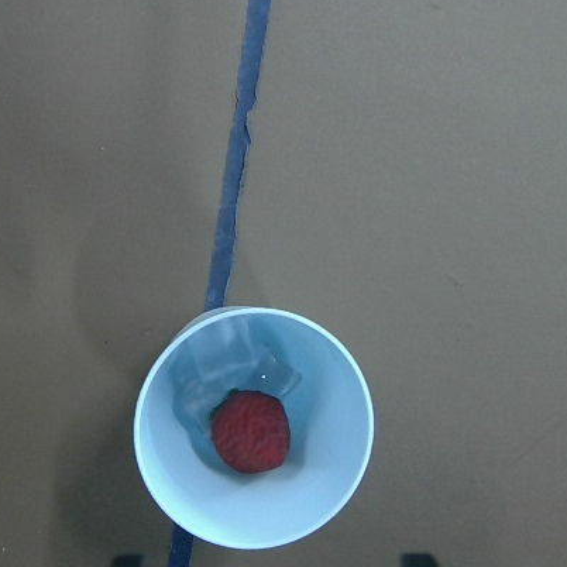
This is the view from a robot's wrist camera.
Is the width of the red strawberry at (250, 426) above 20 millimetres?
Yes.

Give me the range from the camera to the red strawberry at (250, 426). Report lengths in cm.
Approx. 26.3 centimetres.

